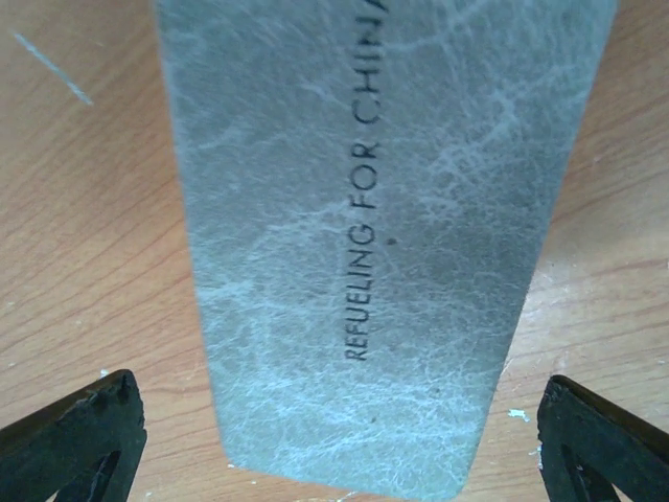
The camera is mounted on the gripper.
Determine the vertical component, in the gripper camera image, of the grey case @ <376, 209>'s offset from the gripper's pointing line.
Up by 5 cm.
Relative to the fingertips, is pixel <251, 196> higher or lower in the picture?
Higher.
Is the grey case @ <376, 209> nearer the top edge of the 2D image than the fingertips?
Yes.
